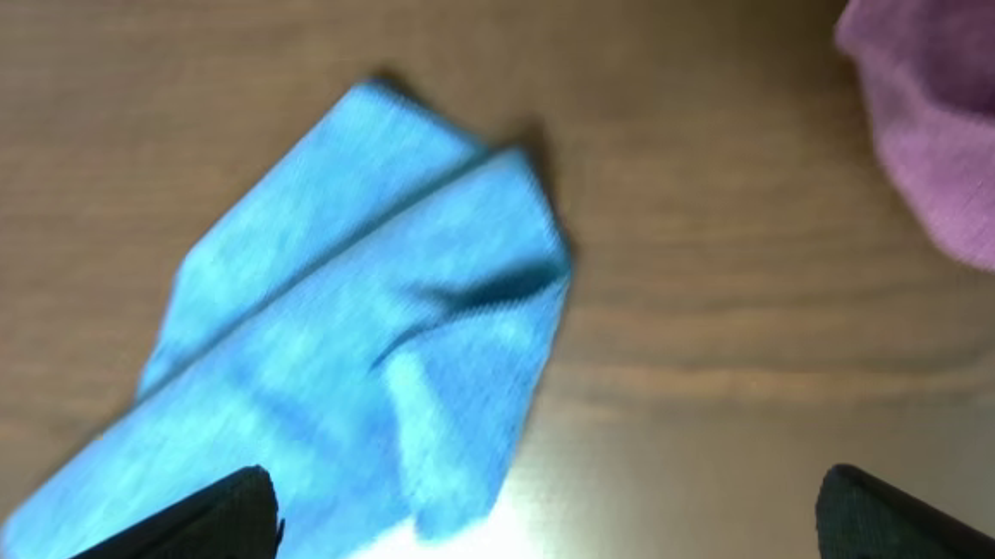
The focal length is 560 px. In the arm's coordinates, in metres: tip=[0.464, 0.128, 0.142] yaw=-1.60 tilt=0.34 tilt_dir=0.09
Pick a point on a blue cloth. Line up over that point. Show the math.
Blue cloth: pixel (349, 355)
Going straight down, the gripper lands at: (554, 353)
Offset right in the image ≈ -0.092 m
Offset up in the image ≈ -0.002 m
Image right, in the arm's axes = (cos(yaw), sin(yaw)) = (cos(-1.60), sin(-1.60)) = (-0.029, -1.000)
Image up, in the arm's axes = (-sin(yaw), cos(yaw)) = (1.000, -0.029)
Move = offset right × image right + offset up × image up = -0.092 × (-0.029, -1.000) + (-0.002) × (1.000, -0.029) = (0.001, 0.092) m
New position = tip + move = (0.464, 0.128) + (0.001, 0.092) = (0.465, 0.220) m
Length of the move = √(0.001² + 0.092²) = 0.092 m
Already lined up (within 0.02 m)? 0.092 ≥ 0.02, so no
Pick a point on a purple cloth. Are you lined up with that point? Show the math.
Purple cloth: pixel (976, 66)
Going straight down, the gripper lands at: (554, 353)
Offset right in the image ≈ 0.150 m
Offset up in the image ≈ 0.110 m
Image right, in the arm's axes = (cos(yaw), sin(yaw)) = (cos(-1.60), sin(-1.60)) = (-0.029, -1.000)
Image up, in the arm's axes = (-sin(yaw), cos(yaw)) = (1.000, -0.029)
Move = offset right × image right + offset up × image up = 0.150 × (-0.029, -1.000) + 0.110 × (1.000, -0.029) = (0.106, -0.153) m
New position = tip + move = (0.464, 0.128) + (0.106, -0.153) = (0.570, -0.025) m
Length of the move = √(0.106² + (-0.153)²) = 0.186 m
Lined up (within 0.02 m)? 0.186 ≥ 0.02, so no
